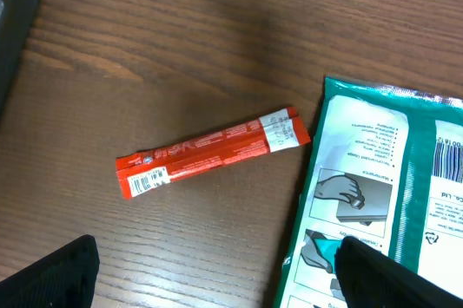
- Looking at this photo, which side of the barcode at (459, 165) holds the red stick packet at (155, 167), left or right?
a) right
b) left
- b) left
- If this photo were rotated 90 degrees counterclockwise, would the barcode end up below or above the red stick packet at (155, 167)?
a) below
b) above
- b) above
